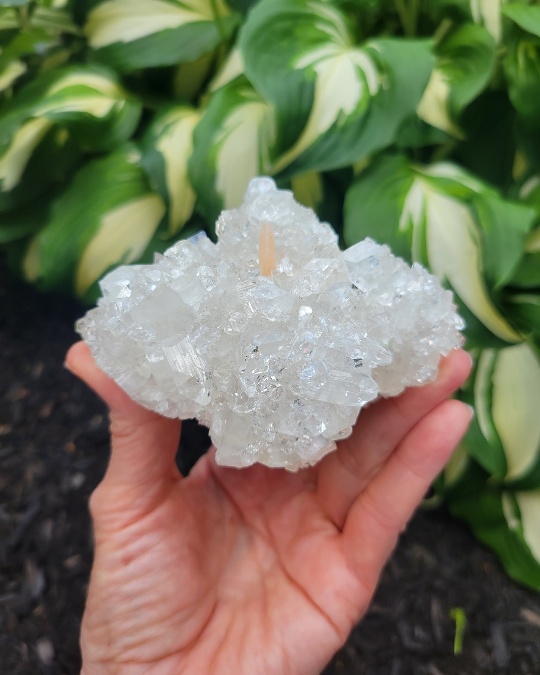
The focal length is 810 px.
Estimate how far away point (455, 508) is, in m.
0.551
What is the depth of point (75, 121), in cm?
51.6
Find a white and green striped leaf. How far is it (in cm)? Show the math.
Position in the image: (443, 232)
Edges: (365, 170), (520, 337)
Apparent span = √((520 - 365)² + (337 - 170)²) = 228 px
Real span ≈ 13.0 cm
Distance = focal length · real span / apparent span = 810 · 13.0 / 228 = 46.2 cm
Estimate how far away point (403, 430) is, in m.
0.420
